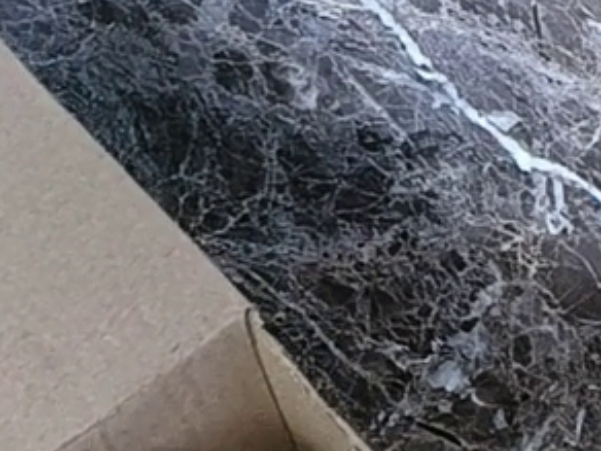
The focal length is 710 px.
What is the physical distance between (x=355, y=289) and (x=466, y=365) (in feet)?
0.153

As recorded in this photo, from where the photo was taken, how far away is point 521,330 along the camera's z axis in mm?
239

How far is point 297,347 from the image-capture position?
23.1 cm

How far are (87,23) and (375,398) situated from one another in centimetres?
17.4

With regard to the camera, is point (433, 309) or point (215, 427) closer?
point (215, 427)

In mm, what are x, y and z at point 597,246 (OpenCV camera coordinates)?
(111, 10, 249)

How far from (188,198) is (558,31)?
165 millimetres

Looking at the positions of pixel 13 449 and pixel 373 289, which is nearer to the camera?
pixel 13 449

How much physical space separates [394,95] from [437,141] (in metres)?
0.023

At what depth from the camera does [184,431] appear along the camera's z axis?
0.344 feet

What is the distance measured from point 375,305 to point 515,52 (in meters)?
0.115

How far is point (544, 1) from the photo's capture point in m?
0.275

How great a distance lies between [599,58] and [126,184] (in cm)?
22.7

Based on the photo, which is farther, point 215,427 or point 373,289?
point 373,289

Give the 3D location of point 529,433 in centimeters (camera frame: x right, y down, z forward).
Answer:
(8.1, 7.1, 23.0)

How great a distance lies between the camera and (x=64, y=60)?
251 millimetres

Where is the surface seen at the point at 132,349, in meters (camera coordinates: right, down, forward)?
(-0.024, 0.019, 0.101)

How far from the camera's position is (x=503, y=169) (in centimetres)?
25.4

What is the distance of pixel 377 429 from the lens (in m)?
0.226

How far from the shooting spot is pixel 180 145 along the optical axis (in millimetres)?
246

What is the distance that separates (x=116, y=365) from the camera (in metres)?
0.100
